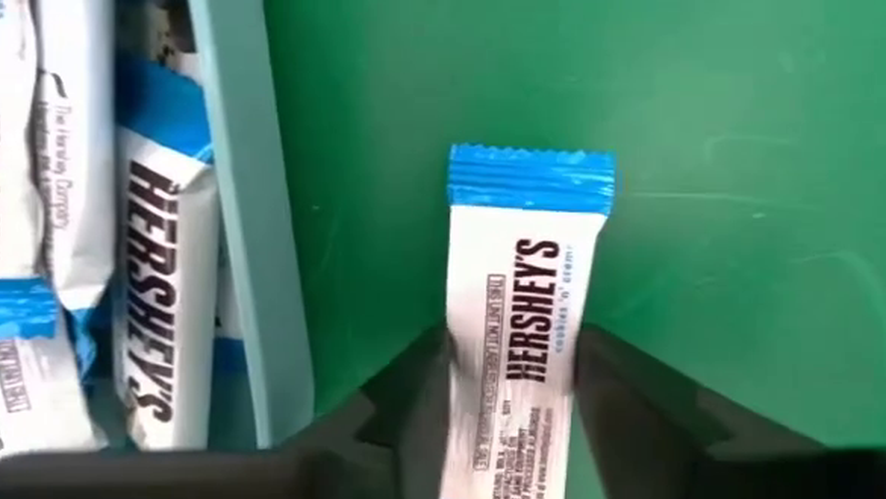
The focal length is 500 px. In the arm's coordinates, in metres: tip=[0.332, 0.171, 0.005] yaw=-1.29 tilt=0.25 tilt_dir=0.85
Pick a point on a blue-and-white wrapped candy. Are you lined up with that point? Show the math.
Blue-and-white wrapped candy: at (523, 349)
Going straight down, the gripper lands at: (506, 356)
Gap right in the image: about 0.004 m
Gap up in the image: about 0.004 m
Image right, in the arm's axes = (cos(yaw), sin(yaw)) = (cos(-1.29), sin(-1.29)) = (0.277, -0.961)
Image up, in the arm's axes = (-sin(yaw), cos(yaw)) = (0.961, 0.277)
Move = gap right * image right + gap up * image up = 0.004 * (0.277, -0.961) + 0.004 * (0.961, 0.277) = (0.005, -0.003) m
Target = tip + move = (0.332, 0.171) + (0.005, -0.003) = (0.337, 0.168) m
Length of the move = sqrt(0.005^2 + (-0.003)^2) = 0.006 m
Lined up (within 0.02 m)? 0.006 < 0.02, so yes
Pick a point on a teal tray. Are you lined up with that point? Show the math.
Teal tray: at (250, 228)
Going straight down, the gripper lands at: (506, 356)
Gap right in the image: about -0.041 m
Gap up in the image: about 0.030 m
Image right, in the arm's axes = (cos(yaw), sin(yaw)) = (cos(-1.29), sin(-1.29)) = (0.277, -0.961)
Image up, in the arm's axes = (-sin(yaw), cos(yaw)) = (0.961, 0.277)
Move = gap right * image right + gap up * image up = -0.041 * (0.277, -0.961) + 0.030 * (0.961, 0.277) = (0.017, 0.048) m
Target = tip + move = (0.332, 0.171) + (0.017, 0.048) = (0.349, 0.219) m
Length of the move = sqrt(0.017^2 + 0.048^2) = 0.051 m
Lined up (within 0.02 m)? 0.051 >= 0.02, so no
